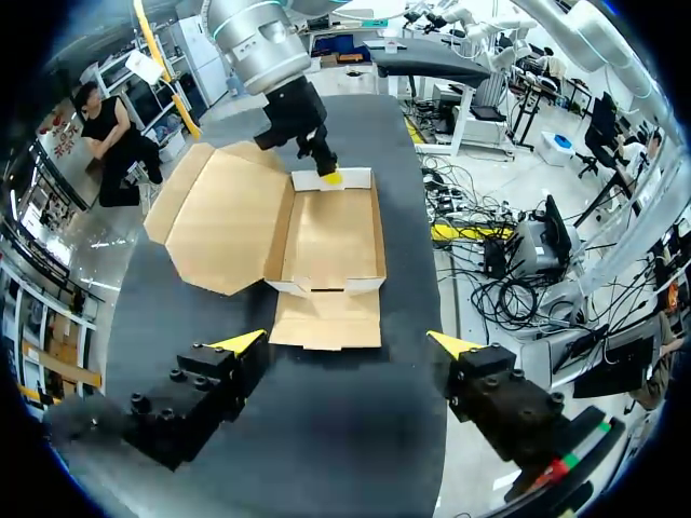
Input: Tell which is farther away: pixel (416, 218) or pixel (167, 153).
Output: Pixel (167, 153)
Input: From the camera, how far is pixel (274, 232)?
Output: Around 32.1 centimetres
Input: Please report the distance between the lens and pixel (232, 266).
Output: Around 26.1 centimetres
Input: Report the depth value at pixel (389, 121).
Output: Around 50.2 centimetres
